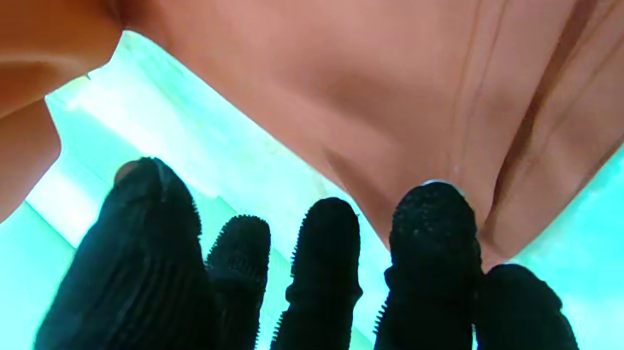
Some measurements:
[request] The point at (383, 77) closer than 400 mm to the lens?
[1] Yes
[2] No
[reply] 1
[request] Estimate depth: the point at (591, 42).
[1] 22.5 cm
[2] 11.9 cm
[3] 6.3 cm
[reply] 2
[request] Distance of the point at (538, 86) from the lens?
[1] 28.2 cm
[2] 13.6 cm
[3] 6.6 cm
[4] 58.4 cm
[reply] 2
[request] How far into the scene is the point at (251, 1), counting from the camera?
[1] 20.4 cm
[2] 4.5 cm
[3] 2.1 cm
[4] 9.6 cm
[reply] 1
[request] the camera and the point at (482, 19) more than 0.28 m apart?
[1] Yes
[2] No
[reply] 2
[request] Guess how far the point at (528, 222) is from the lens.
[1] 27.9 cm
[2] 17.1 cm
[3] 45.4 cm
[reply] 2
